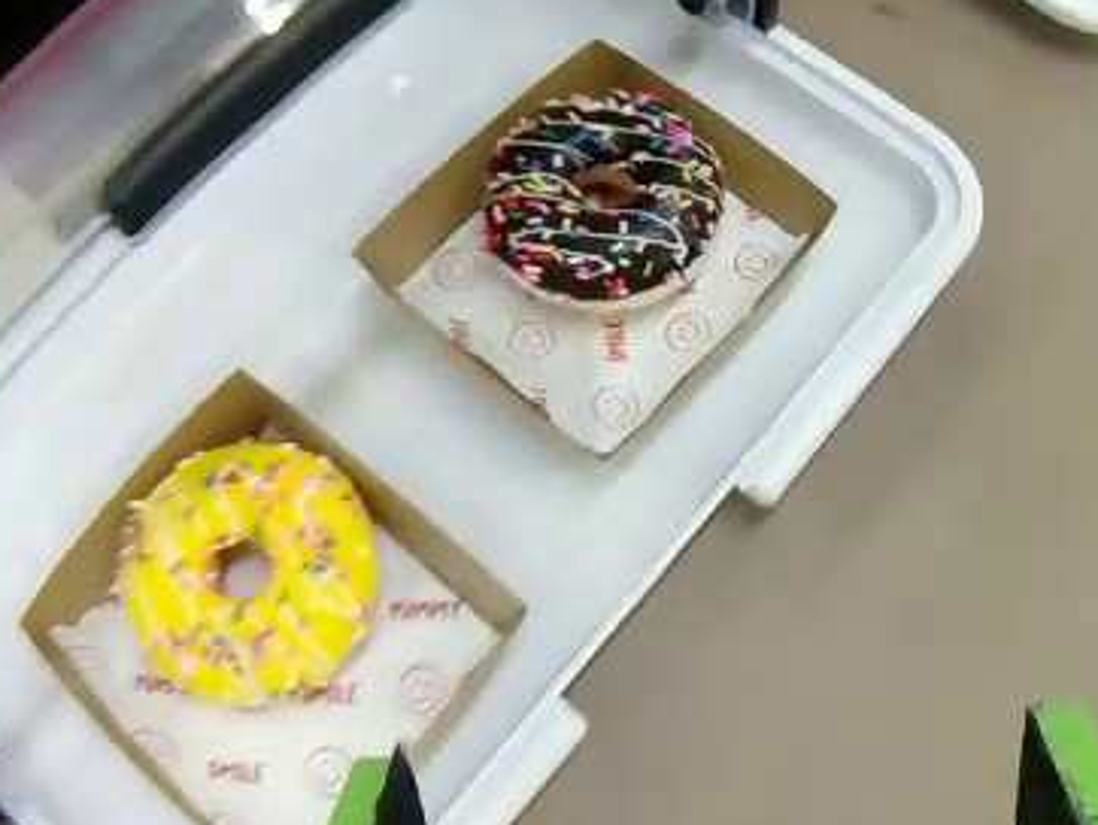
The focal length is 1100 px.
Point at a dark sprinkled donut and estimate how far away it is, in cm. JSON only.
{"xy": [608, 189], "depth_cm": 40.8}
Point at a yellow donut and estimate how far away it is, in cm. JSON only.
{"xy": [277, 501], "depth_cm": 35.8}
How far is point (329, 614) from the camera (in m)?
0.35
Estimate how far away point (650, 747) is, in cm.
37.7
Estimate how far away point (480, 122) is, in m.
0.46
